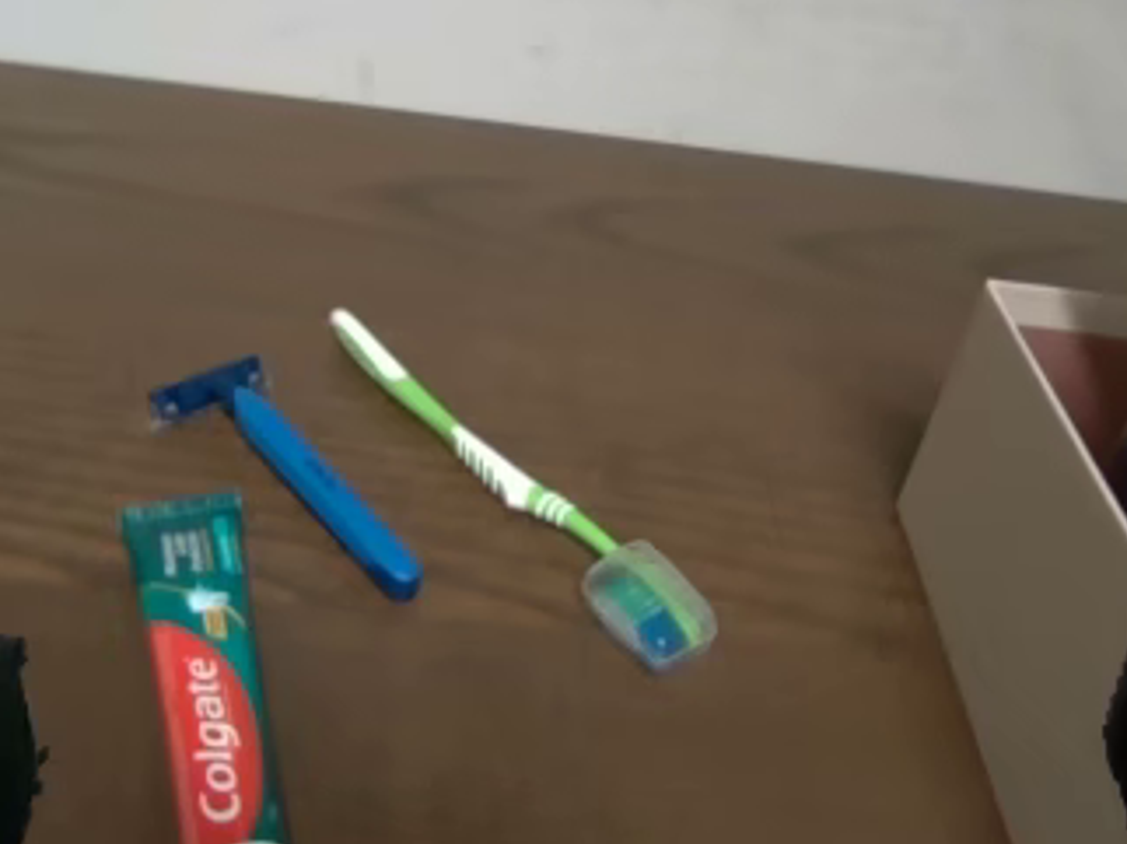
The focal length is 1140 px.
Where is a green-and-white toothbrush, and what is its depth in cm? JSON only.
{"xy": [638, 593], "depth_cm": 32.1}
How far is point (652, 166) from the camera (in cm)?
60.2
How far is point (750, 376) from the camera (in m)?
0.449
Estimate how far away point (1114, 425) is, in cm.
36.6
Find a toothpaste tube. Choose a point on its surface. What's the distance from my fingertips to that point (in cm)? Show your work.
Where the fingertips would meet: at (541, 689), depth ≈ 9.5 cm
Toothpaste tube: at (180, 534), depth ≈ 31.9 cm
Ahead = object depth - fingertip depth = 31.9 - 9.5 = 22.4 cm
Right of the fingertips ≈ -10.4 cm
Down from the fingertips ≈ 3.6 cm
Distance = √(ahead² + right² + down²) = √(22.4² + (-10.4)² + 3.6²) = 25.0 cm
